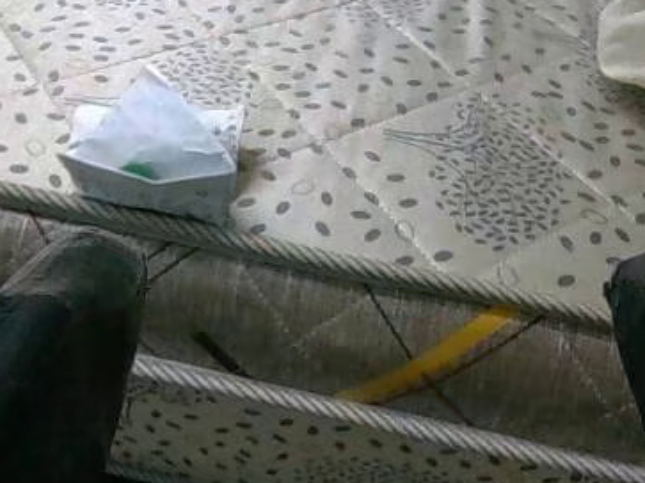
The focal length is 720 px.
closest to lens, pixel (260,306) or pixel (429,75):
pixel (260,306)
spatial distance pixel (295,366) to the wrapper @ (153,144):
118 mm
depth at pixel (27,180):
337 mm
pixel (118,112) → pixel (606,419) length:
256 mm
